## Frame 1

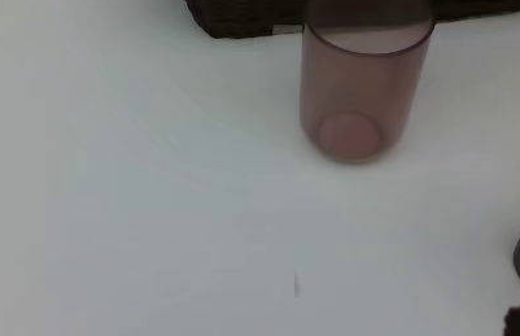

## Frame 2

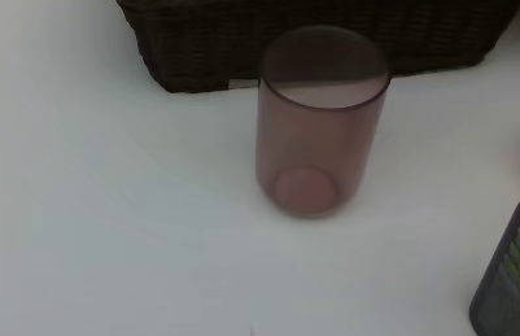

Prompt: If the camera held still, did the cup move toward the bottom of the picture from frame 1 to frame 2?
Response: Yes.

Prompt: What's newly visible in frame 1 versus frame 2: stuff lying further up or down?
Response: Down.

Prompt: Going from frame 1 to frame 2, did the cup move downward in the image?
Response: Yes.

